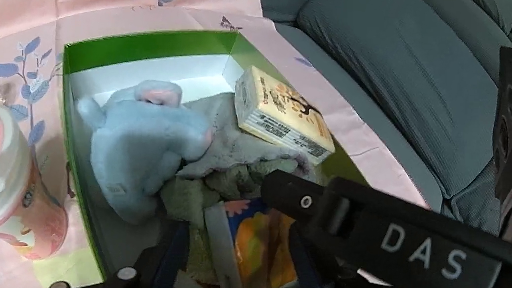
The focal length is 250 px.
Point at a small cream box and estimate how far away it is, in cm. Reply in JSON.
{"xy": [270, 110], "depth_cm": 14.2}
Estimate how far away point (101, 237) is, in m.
0.155
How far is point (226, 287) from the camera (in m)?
0.114
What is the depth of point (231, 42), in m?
0.272
